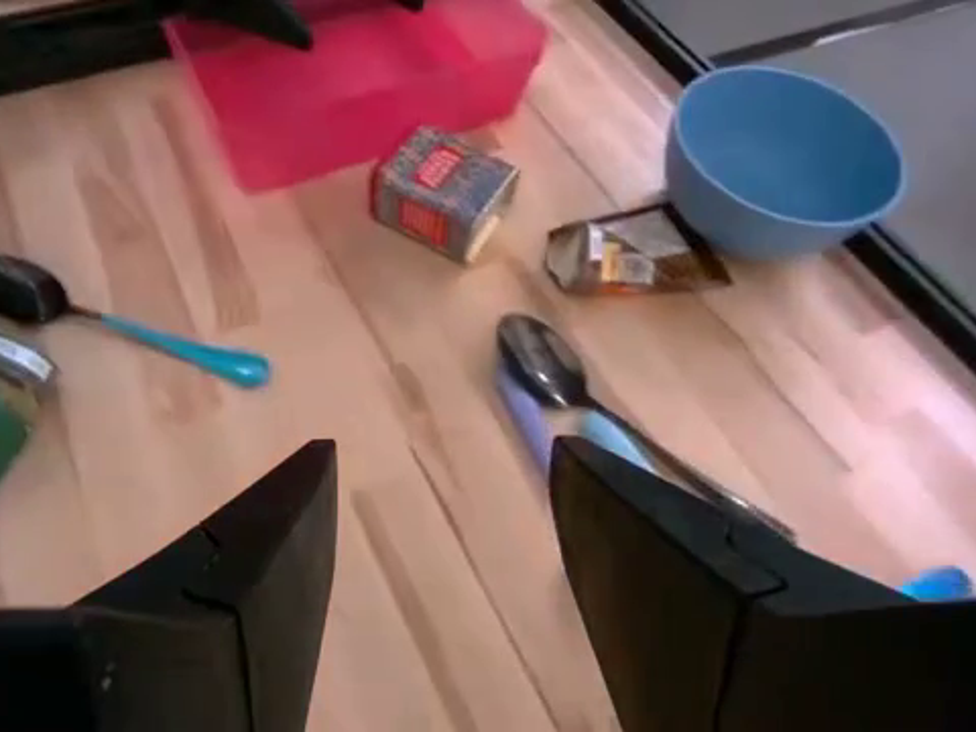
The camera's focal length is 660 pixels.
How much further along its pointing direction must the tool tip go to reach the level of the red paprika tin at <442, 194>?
340 millimeters
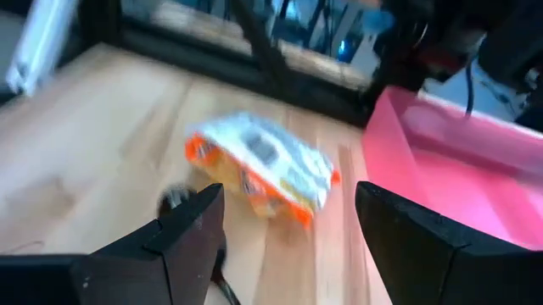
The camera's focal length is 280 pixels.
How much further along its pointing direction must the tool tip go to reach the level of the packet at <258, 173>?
68 millimeters
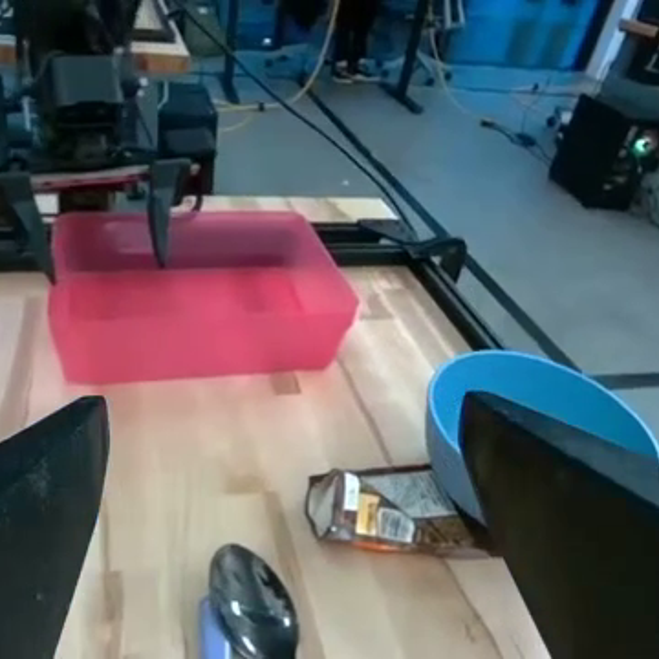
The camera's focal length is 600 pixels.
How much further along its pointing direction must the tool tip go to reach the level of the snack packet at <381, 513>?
218 millimeters
